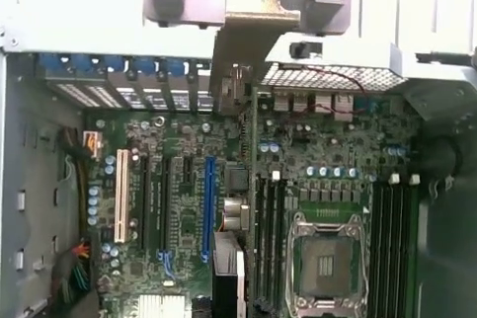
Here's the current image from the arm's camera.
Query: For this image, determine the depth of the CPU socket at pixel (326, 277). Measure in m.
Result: 0.378 meters from the camera.
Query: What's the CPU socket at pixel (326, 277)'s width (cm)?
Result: About 7.8 centimeters, judging by the image.
